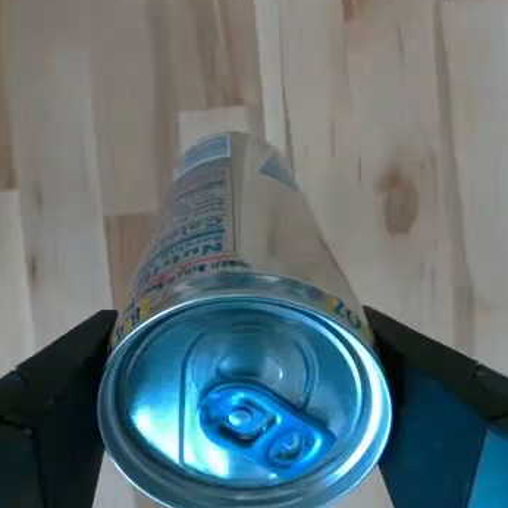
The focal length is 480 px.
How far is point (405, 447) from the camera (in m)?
0.077
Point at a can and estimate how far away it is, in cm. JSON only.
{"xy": [245, 398], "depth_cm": 7.4}
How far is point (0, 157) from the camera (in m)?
0.248
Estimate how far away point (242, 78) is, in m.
0.240
